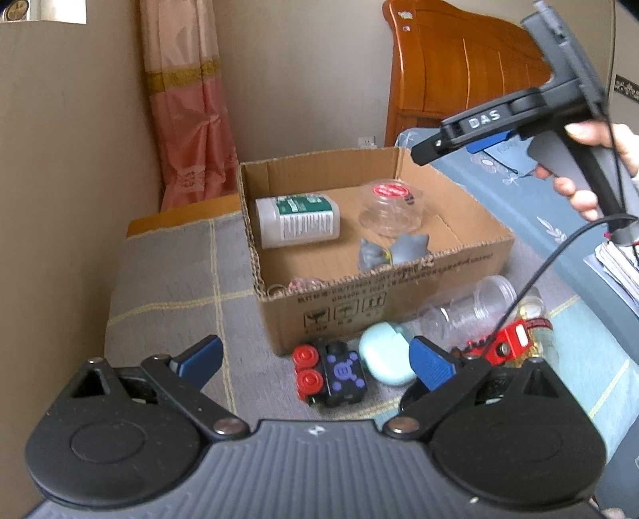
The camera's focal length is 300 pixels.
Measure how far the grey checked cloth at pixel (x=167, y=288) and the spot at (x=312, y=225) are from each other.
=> 17 centimetres.
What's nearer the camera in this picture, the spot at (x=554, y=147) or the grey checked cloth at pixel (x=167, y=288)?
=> The spot at (x=554, y=147).
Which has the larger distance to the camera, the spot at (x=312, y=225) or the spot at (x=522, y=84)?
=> The spot at (x=522, y=84).
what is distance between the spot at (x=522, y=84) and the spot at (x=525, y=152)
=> 66 centimetres.
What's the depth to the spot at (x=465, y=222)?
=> 32 centimetres.
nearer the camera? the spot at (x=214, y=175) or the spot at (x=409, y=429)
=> The spot at (x=409, y=429).
